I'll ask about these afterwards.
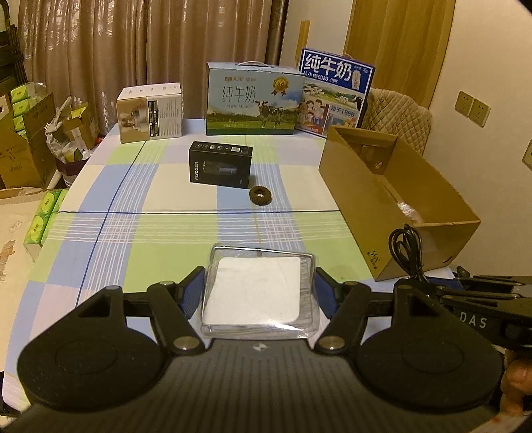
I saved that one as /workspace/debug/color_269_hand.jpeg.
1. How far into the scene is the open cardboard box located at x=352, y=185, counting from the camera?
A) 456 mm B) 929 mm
A)
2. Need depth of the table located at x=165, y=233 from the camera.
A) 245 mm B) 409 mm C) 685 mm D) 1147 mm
B)
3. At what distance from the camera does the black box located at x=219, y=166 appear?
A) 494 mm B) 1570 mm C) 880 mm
A)
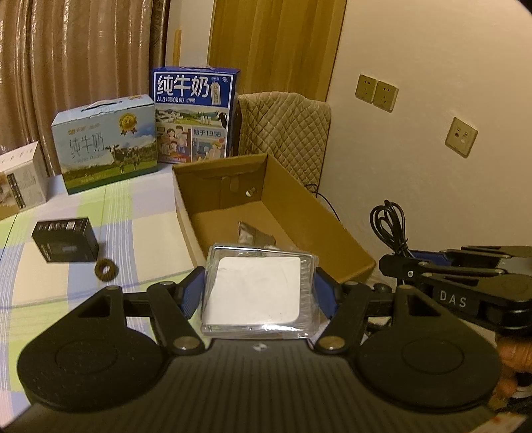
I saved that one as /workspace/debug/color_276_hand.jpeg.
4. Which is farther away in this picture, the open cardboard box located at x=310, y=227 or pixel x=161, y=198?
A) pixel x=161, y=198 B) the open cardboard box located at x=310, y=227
A)
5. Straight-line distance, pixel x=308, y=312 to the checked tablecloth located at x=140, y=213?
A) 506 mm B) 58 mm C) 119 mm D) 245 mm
A)
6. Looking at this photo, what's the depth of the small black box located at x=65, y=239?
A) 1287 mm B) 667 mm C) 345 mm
C)
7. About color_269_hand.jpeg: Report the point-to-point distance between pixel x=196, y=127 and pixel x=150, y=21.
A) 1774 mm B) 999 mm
B)
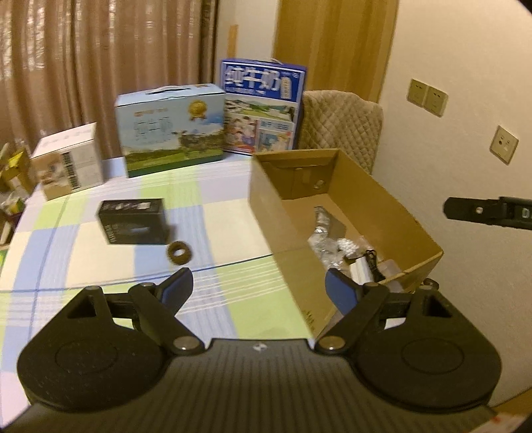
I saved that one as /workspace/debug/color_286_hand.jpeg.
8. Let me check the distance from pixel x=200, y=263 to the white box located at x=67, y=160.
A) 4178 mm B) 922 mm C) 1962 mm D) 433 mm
D)
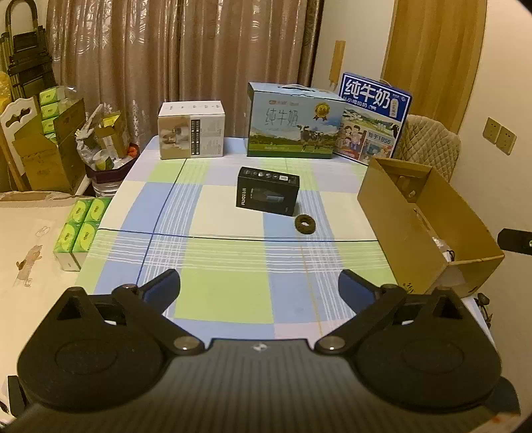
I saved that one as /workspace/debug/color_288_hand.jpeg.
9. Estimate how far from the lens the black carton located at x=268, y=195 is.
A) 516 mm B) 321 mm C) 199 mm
A)
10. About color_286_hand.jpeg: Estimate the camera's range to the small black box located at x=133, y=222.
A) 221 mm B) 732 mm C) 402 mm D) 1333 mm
C)
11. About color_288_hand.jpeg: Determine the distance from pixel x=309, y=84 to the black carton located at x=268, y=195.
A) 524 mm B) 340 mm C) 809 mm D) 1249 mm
D)
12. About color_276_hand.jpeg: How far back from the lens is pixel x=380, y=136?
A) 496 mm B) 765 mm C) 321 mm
B)
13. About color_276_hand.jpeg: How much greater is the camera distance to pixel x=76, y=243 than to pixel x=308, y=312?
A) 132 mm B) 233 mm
B)
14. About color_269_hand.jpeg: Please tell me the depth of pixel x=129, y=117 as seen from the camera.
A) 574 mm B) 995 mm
A)
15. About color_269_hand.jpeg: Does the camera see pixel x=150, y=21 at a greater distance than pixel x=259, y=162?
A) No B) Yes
B)
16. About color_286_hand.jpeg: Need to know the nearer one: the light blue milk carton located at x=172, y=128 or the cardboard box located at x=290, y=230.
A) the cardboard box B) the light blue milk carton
A)
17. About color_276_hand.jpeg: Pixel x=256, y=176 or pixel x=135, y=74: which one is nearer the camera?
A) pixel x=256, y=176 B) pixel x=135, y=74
A)
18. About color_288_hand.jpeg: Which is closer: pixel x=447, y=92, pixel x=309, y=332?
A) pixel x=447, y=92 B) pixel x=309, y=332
B)
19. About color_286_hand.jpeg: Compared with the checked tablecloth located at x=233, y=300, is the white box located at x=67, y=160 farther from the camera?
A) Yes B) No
A)
